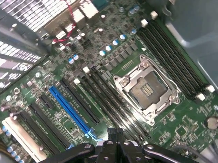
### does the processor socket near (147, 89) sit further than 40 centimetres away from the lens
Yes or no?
no

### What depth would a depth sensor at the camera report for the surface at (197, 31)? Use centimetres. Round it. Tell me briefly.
18 centimetres.

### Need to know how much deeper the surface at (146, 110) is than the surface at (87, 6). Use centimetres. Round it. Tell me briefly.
About 3 centimetres further away.

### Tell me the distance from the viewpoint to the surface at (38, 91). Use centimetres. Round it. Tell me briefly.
It's about 21 centimetres away.

